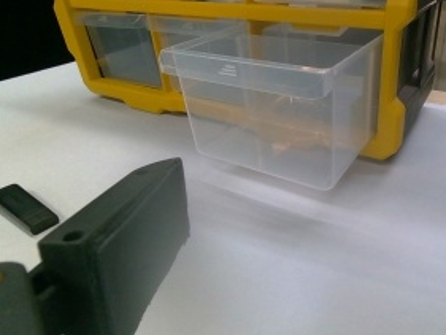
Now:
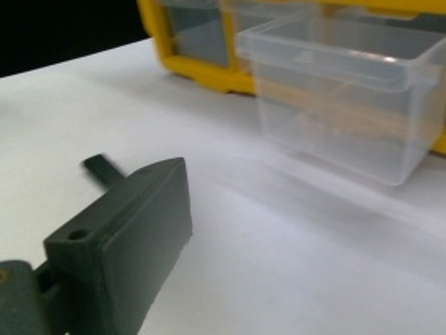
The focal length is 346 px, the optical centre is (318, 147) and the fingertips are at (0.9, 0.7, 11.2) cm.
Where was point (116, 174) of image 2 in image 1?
[33, 204]
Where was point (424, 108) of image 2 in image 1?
[351, 116]
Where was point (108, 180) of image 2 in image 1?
[21, 212]
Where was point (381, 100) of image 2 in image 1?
[313, 112]
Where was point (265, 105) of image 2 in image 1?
[196, 122]
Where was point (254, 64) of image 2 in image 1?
[180, 80]
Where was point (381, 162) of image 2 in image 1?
[313, 170]
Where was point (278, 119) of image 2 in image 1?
[212, 136]
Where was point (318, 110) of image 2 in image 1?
[253, 125]
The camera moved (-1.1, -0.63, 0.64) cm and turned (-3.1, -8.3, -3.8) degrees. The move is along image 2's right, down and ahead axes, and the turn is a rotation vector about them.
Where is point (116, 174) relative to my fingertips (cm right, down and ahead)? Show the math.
Same point in image 1: (33, 204)
Lens distortion: small
With the camera's turn undone = (33, 204) rotated by (3.1, 8.3, 3.8) degrees = (108, 165)
Parallax in y = 165 - 174 = -9 px, too small to triangulate
Depth ≈ 25.5 cm
Right of the camera = (x - centre x) × depth / focal length = (116 - 318) × 25.5 / 346 = -14.9 cm
Down from the camera = (y - centre y) × depth / focal length = (174 - 147) × 25.5 / 346 = 2.0 cm
Offset = (right, down, depth) - fingertips = (-14.9, 2.0, 25.5) - (0.9, 0.7, 11.2) = (-15.8, 1.3, 14.3) cm
Between the fingers? no
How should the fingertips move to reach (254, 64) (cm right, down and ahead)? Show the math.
Same point in image 1: (180, 80)
Lens distortion: small, but the point shifts too little to triangulate reliably
Depth ≈ 23.0 cm
Right of the camera = (x - centre x) × depth / focal length = (254 - 318) × 23.0 / 346 = -4.3 cm
Down from the camera = (y - centre y) × depth / focal length = (64 - 147) × 23.0 / 346 = -5.5 cm
Offset = (right, down, depth) - fingertips = (-4.3, -5.5, 23.0) - (0.9, 0.7, 11.2) = (-5.2, -6.2, 11.8) cm
Between the fingers? no
